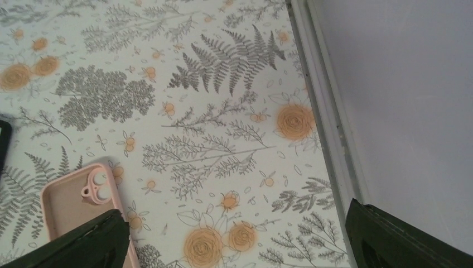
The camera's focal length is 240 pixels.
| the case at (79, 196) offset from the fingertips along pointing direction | 13 centimetres |
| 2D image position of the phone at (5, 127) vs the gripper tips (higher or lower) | higher |
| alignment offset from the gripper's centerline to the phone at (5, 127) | 29 centimetres to the left and 4 centimetres down |
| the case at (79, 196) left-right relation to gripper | left |
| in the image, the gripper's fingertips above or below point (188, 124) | below |
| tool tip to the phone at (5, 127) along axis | 18 centimetres |
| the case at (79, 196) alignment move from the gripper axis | 18 centimetres to the left and 10 centimetres down |
